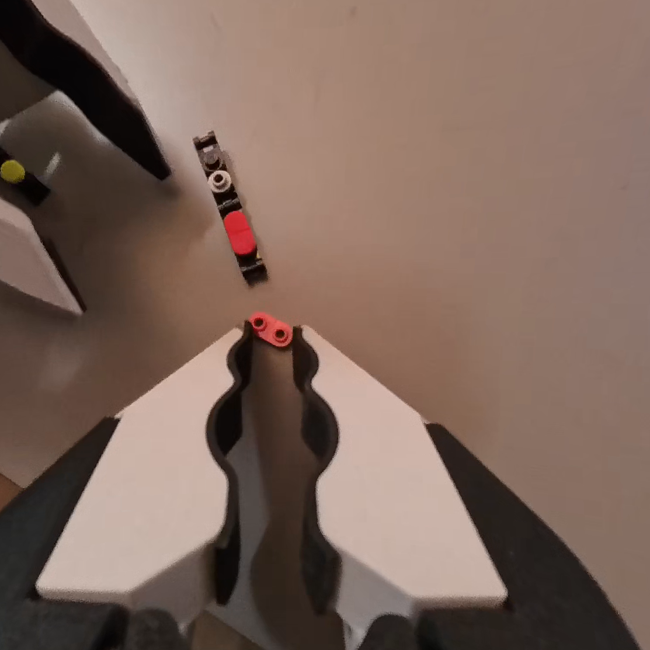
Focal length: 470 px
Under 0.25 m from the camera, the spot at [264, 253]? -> yep
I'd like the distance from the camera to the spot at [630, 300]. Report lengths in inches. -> Its depth is about 6 in.
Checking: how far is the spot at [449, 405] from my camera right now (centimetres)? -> 15 cm, roughly.
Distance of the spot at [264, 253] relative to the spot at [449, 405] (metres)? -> Somewhere around 0.08 m.
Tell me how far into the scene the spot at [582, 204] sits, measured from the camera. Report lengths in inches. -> The camera is 7 in from the spot at [582, 204].
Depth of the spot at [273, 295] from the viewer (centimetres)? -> Somewhere near 16 cm.
